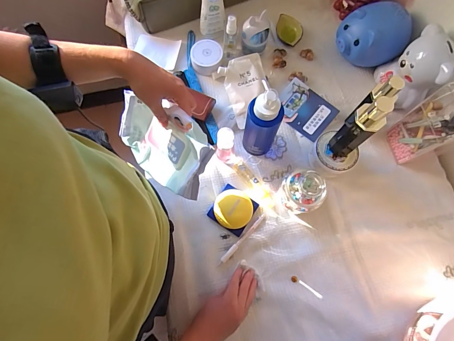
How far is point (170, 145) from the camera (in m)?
0.494
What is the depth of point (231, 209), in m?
0.608
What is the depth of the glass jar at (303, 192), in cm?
59.1
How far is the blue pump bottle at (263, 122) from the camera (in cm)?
58.7
